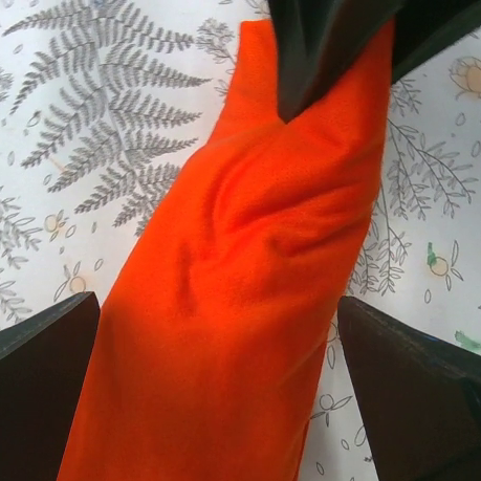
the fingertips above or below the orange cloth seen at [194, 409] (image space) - above
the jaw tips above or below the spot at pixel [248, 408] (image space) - above
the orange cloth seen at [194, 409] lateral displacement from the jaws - left by 0.3 inches
